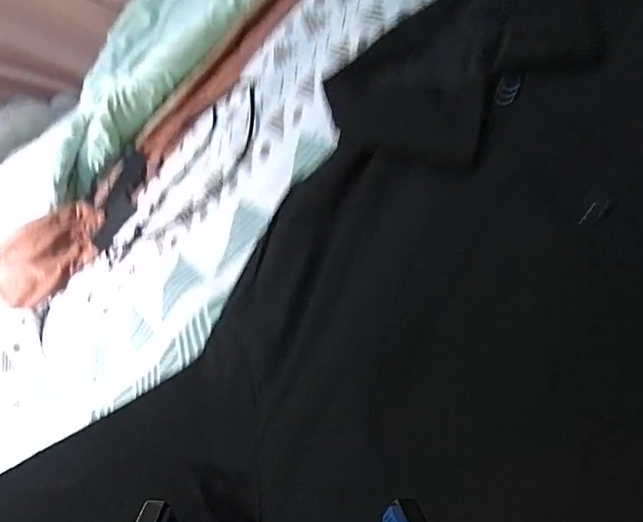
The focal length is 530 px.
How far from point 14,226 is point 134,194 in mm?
308

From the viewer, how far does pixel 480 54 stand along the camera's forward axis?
0.916 ft

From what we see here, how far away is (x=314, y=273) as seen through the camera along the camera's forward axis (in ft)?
0.942

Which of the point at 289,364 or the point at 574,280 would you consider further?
the point at 289,364

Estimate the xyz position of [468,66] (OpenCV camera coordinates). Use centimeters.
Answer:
(8.1, -11.2, 27.9)

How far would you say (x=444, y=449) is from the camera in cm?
17.7

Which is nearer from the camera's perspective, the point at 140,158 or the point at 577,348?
the point at 577,348

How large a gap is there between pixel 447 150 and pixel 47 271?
27.28 inches

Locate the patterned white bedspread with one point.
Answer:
(184,252)

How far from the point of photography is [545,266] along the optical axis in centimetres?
18.1

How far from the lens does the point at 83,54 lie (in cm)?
126.5

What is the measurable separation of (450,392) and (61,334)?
2.017ft

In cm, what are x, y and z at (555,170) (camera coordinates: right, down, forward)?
(9.2, -4.0, 19.9)

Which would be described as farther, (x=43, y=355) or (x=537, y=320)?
(x=43, y=355)

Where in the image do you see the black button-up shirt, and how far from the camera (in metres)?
(574, 390), 0.154 metres

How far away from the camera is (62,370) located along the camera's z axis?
1.957 ft

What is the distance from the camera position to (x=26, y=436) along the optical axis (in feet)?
2.013

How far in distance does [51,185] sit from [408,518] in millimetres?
892

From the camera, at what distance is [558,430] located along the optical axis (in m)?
0.153
